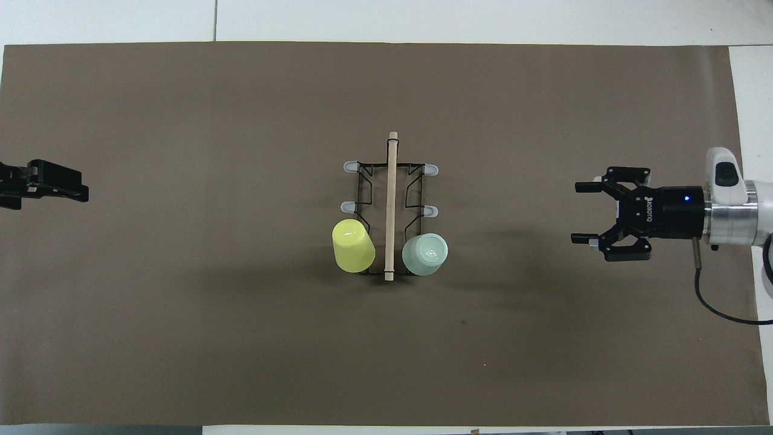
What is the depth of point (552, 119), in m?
0.882
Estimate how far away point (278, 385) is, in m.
0.817
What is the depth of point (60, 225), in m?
0.853
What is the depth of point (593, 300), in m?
0.838
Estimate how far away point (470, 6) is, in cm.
91.6
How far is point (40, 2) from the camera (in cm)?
92.2
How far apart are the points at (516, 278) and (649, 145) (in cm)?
40.7
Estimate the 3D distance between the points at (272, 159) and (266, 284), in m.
0.262
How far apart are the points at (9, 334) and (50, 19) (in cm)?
68.0
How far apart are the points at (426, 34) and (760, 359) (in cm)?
94.7
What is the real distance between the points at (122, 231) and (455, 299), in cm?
69.8
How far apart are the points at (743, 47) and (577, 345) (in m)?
0.745
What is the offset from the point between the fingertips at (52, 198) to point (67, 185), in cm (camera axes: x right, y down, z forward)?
7.1, -1.3, -6.6
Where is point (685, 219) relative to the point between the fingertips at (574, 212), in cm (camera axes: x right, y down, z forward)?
10.0, 0.9, -10.5
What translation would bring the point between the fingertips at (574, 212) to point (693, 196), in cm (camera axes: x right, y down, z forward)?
10.9, -2.1, -10.6
